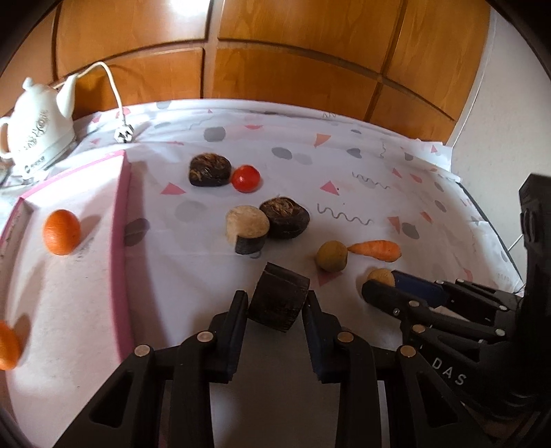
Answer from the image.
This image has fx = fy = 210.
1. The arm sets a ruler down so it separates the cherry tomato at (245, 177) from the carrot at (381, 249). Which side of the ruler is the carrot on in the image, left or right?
right
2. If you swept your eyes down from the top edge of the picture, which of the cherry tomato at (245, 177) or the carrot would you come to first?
the cherry tomato
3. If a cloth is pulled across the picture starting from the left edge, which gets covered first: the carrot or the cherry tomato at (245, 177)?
the cherry tomato
